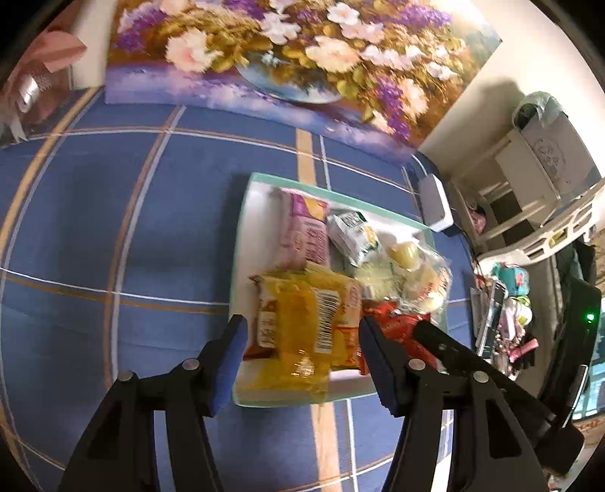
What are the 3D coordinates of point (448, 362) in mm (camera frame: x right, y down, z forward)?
(97, 67, 119)

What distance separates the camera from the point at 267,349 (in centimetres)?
18.5

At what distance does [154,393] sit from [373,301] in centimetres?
21.7

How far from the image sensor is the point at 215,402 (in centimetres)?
6.5

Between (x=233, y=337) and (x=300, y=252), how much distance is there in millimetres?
136

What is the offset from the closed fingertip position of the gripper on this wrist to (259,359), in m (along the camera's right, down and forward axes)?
(-0.036, 0.051, 0.055)

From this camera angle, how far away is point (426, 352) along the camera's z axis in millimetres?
176

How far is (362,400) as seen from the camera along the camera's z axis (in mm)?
226

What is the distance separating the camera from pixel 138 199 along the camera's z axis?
0.203m

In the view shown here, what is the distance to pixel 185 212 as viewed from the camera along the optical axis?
223mm

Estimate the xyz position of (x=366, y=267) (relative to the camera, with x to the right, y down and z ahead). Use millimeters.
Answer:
(74, 8, 256)

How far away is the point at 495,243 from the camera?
18.34 inches

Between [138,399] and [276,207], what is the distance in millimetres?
240

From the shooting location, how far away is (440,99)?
0.936 feet

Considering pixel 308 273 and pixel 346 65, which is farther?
pixel 346 65

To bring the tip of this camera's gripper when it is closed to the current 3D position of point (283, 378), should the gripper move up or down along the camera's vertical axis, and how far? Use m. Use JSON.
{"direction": "down", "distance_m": 0.049}

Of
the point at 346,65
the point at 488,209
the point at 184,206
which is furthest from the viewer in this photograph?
the point at 488,209

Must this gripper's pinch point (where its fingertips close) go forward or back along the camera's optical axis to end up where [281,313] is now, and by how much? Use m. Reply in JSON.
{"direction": "forward", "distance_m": 0.037}

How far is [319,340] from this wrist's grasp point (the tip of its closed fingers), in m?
0.033

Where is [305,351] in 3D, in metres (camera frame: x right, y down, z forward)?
(0.003, 0.062, 0.149)

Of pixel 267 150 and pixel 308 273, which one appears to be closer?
pixel 308 273

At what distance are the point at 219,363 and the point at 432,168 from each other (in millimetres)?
654

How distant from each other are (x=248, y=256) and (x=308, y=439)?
203 millimetres

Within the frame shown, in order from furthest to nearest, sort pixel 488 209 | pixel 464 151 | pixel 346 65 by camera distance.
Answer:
pixel 488 209
pixel 464 151
pixel 346 65

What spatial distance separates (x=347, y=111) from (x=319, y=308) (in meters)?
0.328

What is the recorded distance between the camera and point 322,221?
24.2cm
